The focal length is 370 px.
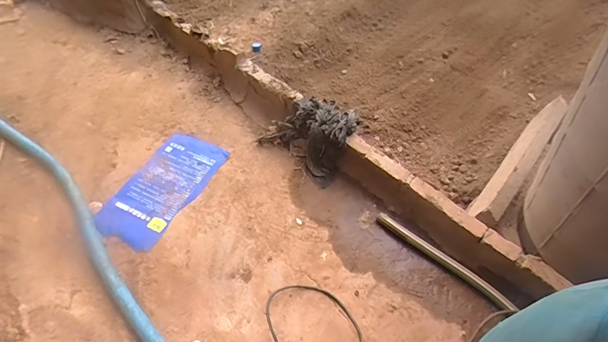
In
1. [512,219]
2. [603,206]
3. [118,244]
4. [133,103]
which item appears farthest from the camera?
[133,103]

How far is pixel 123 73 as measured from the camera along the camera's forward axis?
1679mm

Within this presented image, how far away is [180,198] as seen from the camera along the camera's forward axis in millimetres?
1196

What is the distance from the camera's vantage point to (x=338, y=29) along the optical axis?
7.869 feet

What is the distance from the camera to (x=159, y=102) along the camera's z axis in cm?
152.0

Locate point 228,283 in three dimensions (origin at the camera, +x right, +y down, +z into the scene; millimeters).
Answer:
(-210, 313, 1018)

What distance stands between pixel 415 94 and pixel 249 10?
1.321 m

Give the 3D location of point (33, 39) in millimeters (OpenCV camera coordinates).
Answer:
(-1415, -687, 1907)

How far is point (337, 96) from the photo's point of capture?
1950 millimetres

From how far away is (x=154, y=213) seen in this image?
1156 mm

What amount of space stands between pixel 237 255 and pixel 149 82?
97.8cm

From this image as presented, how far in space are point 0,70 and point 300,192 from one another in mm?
1586

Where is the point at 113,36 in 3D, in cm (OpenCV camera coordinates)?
(-100.4, -70.9, 192.0)

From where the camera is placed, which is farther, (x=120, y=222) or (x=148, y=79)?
(x=148, y=79)

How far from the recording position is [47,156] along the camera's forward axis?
1282 millimetres

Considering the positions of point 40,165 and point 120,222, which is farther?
point 40,165

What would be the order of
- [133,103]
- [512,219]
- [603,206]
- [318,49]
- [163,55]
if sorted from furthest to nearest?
[318,49], [163,55], [133,103], [512,219], [603,206]

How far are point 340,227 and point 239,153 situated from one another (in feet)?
1.529

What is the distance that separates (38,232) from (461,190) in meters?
1.496

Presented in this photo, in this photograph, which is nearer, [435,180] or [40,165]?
[40,165]

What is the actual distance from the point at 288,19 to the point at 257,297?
196.9 centimetres

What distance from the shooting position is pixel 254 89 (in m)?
1.467

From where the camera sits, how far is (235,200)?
1.187 m
